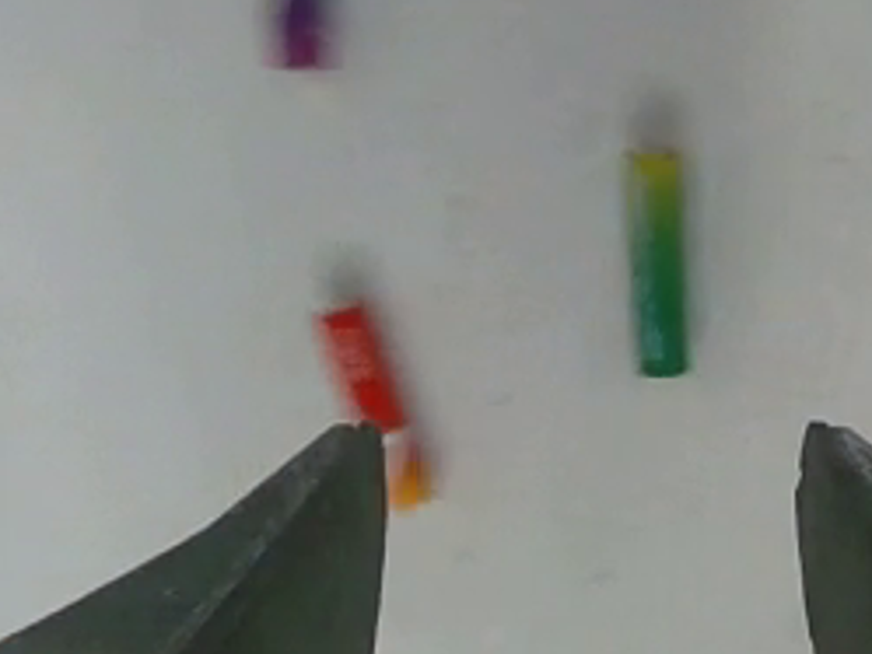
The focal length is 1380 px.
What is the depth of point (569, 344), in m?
0.28
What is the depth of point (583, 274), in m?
0.27
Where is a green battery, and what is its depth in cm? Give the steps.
Location: (649, 169)
Endpoints: (654, 148), (660, 375)
Apparent size = √((660 − 654)² + (375 − 148)²) = 227 px
Physical size ≈ 4.5 cm
Depth = focal length × physical size / apparent size = 1380 × 4.5 / 227 = 27.4 cm
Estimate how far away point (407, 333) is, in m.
0.28
